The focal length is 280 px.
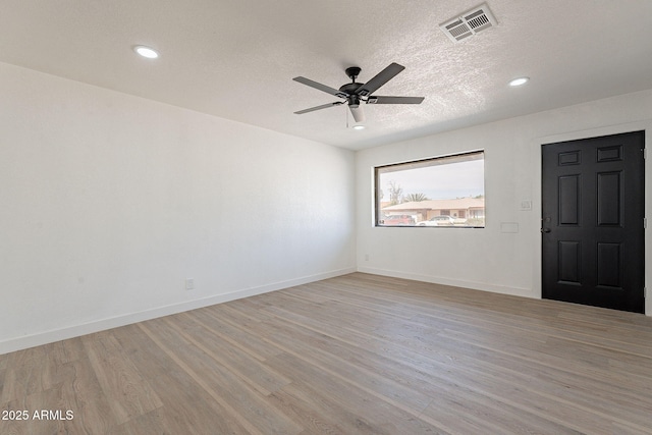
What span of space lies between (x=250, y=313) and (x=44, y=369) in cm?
182

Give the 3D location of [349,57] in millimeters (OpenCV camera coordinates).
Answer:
(210, -1400, 2488)

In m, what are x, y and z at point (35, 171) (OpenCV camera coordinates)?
(-2.78, -0.44, 2.72)

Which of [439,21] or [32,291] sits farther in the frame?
[32,291]

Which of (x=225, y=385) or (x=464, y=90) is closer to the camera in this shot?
(x=225, y=385)

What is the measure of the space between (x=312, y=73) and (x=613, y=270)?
427 centimetres

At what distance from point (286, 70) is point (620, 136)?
4.04 metres

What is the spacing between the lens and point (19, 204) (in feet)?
8.66

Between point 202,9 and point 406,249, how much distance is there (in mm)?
4650

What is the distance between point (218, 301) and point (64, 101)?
9.26 ft

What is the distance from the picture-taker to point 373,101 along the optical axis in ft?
8.87

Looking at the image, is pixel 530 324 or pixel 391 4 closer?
pixel 391 4

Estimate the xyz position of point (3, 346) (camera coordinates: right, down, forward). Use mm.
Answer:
(-2865, 1150, 2525)

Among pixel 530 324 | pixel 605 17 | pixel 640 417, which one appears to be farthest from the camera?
pixel 530 324

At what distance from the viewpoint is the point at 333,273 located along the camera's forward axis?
5641 millimetres

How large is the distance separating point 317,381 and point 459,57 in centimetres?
293

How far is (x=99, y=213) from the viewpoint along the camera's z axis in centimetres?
306

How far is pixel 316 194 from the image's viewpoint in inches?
210

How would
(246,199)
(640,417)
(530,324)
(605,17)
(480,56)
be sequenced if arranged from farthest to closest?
(246,199) → (530,324) → (480,56) → (605,17) → (640,417)

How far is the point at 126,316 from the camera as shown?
3193mm

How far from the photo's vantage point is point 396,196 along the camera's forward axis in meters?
5.74

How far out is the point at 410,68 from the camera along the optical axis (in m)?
2.70

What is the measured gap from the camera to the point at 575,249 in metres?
3.76
